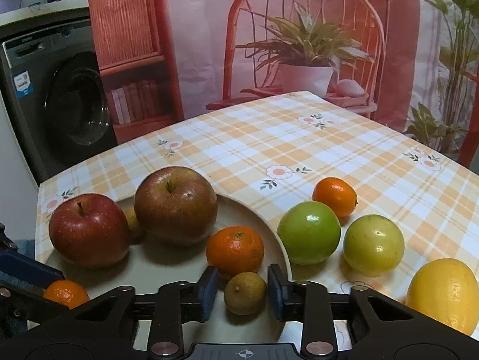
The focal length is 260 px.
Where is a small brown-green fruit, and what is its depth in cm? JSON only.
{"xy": [244, 293], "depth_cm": 14.9}
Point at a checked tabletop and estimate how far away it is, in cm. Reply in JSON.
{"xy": [343, 146], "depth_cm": 34.7}
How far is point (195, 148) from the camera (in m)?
0.357
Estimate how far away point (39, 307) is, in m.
0.110
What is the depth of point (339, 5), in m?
0.455
